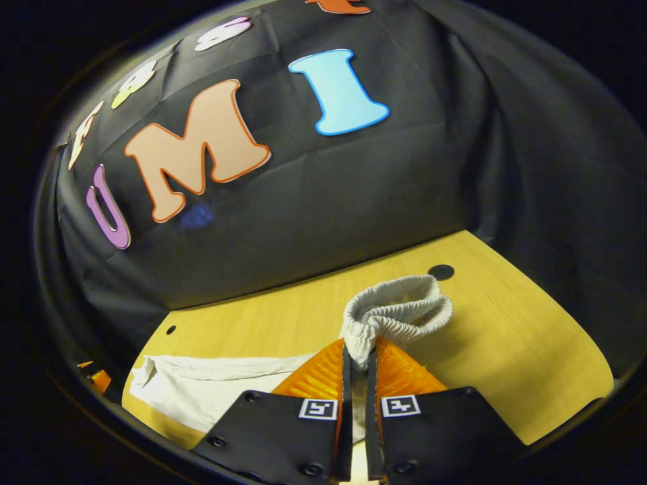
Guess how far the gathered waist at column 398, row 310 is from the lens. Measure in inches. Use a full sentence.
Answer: The gathered waist at column 398, row 310 appears at a camera distance of 6 inches.
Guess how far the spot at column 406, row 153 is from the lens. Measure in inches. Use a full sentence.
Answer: The spot at column 406, row 153 appears at a camera distance of 17 inches.
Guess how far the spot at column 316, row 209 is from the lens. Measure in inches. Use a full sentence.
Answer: The spot at column 316, row 209 appears at a camera distance of 19 inches.
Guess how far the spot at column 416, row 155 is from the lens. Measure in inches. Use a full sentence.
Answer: The spot at column 416, row 155 appears at a camera distance of 17 inches.
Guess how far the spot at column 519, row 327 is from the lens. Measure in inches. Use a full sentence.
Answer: The spot at column 519, row 327 appears at a camera distance of 7 inches.
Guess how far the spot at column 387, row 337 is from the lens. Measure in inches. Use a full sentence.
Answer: The spot at column 387, row 337 appears at a camera distance of 5 inches.
